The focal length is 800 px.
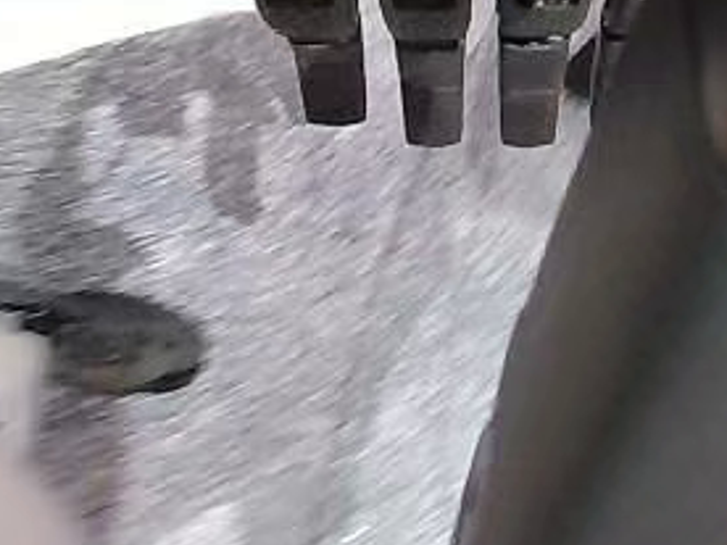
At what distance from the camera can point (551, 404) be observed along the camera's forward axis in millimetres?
72

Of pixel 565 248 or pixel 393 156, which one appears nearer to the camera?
pixel 565 248

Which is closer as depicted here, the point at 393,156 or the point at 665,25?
the point at 665,25

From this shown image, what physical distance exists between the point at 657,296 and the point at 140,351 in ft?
1.844

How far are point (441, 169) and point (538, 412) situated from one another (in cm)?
58.6

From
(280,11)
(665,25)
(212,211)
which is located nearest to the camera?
(665,25)

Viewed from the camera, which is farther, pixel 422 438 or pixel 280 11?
pixel 422 438

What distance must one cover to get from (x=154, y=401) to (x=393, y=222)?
0.218 meters

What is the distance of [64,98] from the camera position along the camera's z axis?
575mm

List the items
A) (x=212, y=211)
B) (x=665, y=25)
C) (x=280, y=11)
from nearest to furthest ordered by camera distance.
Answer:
(x=665, y=25)
(x=280, y=11)
(x=212, y=211)

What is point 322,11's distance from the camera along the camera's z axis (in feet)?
0.434

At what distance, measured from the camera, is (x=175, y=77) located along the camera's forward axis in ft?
1.941

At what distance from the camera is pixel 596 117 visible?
67 millimetres

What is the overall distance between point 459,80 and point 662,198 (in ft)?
0.403

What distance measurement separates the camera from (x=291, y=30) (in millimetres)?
141

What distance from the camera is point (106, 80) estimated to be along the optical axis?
1.904 feet

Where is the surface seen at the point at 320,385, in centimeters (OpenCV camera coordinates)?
(-3.0, 8.4, 63.5)

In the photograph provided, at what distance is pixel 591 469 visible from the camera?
0.069 metres

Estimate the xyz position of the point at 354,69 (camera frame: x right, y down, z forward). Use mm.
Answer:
(-2, -42, 161)

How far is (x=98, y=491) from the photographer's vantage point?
600 millimetres

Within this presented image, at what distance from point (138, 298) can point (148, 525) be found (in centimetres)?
15.9

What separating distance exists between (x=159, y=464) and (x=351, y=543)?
159 mm

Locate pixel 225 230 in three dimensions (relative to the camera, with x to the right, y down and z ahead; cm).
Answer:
(-10.0, -3.3, 61.0)
